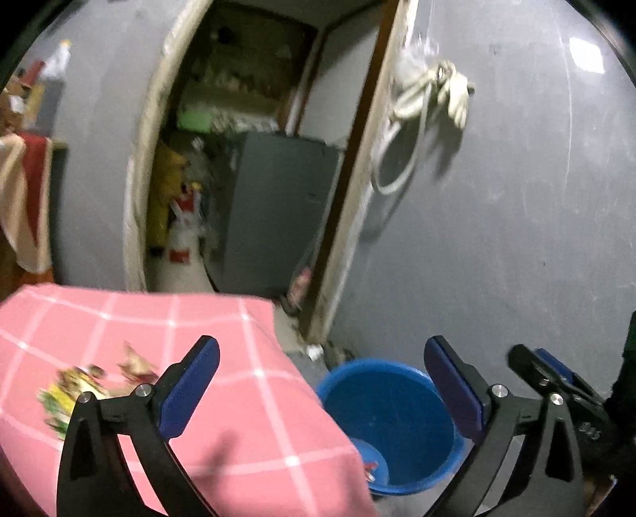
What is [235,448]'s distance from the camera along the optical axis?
0.516ft

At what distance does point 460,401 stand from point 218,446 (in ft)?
0.633

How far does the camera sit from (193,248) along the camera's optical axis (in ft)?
4.798

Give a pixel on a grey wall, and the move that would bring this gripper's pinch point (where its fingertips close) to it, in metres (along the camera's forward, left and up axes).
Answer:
(517, 219), offset (0.349, -0.524, 0.164)

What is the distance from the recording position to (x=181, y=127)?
4.098ft

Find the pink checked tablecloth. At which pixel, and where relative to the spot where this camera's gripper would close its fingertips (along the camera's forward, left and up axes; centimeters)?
(239, 418), offset (5.7, 7.5, -10.5)

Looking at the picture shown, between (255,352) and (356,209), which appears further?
(356,209)

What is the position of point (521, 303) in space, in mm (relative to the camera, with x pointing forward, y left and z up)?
(467, -523, -91)

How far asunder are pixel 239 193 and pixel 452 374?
102.7 cm

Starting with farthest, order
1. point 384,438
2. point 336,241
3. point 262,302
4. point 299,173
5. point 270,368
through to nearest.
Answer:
point 299,173 → point 336,241 → point 384,438 → point 262,302 → point 270,368

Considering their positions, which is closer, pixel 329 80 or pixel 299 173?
pixel 299 173

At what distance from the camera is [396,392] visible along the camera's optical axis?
1.434 feet

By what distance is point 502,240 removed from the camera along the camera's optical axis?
0.521 metres

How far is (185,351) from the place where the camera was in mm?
249

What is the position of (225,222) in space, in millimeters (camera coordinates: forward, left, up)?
(1042, 428, 207)

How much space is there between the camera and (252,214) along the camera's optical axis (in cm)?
103.3

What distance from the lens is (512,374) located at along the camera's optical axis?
45.7cm

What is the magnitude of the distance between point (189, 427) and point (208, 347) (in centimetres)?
14.3

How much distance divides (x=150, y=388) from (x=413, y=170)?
0.903 m
